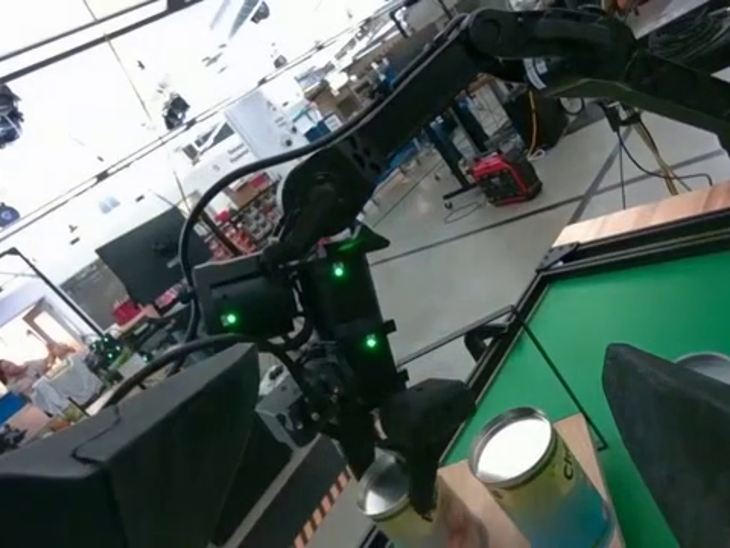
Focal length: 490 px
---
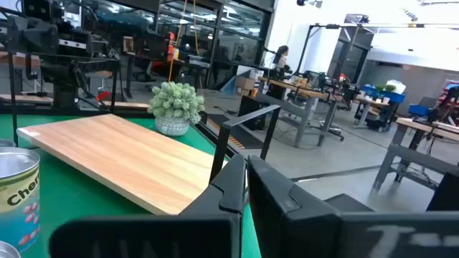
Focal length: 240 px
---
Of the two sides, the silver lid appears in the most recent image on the left.
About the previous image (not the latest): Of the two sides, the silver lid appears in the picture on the right.
